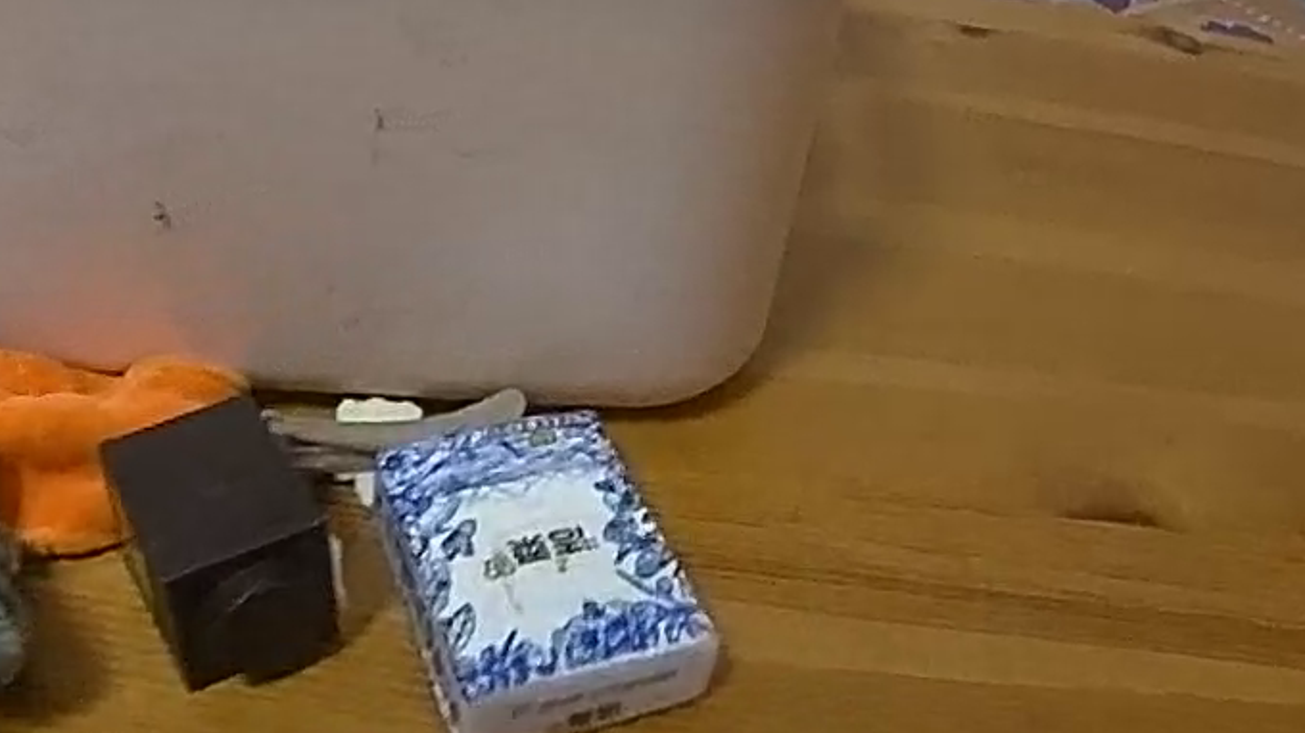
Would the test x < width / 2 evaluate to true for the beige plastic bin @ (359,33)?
yes

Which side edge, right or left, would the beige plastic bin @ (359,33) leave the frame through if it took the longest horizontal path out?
right

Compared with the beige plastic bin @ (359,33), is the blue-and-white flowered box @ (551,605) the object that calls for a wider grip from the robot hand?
no

